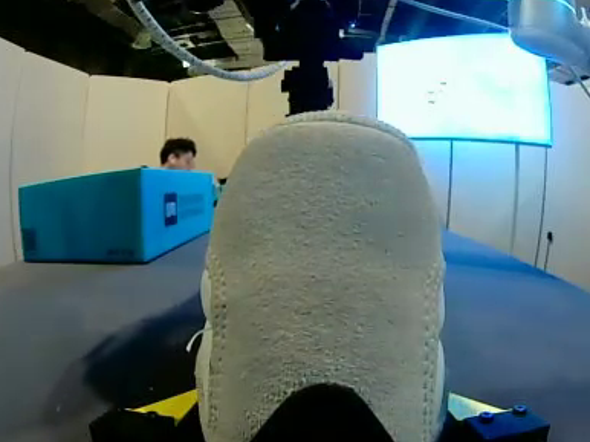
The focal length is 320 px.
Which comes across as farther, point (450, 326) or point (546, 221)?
point (546, 221)

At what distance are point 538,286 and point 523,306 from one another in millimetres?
105

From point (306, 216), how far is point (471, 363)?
0.570 ft

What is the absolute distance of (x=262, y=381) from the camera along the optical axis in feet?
0.25

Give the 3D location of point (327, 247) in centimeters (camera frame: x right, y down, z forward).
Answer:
(0.9, 0.7, 8.5)

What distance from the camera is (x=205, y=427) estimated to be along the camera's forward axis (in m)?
0.08

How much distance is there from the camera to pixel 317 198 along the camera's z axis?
87mm

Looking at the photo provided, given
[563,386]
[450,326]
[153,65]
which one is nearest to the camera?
[563,386]

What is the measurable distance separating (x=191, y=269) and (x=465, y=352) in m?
0.34

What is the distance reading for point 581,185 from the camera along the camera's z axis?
5.839 feet

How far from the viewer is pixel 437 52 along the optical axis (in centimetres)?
158.9

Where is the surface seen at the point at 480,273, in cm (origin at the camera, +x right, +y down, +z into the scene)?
(27.1, 6.9, 41.2)

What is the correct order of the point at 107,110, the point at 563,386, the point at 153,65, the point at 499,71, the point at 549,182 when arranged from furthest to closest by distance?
the point at 153,65 → the point at 107,110 → the point at 549,182 → the point at 499,71 → the point at 563,386

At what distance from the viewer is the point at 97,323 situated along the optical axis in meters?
0.23

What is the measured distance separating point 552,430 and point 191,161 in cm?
207.4

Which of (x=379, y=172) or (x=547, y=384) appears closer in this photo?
(x=379, y=172)

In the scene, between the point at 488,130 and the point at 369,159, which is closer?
the point at 369,159

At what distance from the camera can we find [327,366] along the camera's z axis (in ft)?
0.25

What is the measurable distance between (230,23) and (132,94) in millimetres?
3034

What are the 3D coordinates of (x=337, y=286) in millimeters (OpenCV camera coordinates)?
(11, 17, 82)

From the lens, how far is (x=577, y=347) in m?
0.17

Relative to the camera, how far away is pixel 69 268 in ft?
1.35

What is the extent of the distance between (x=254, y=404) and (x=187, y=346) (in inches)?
6.15
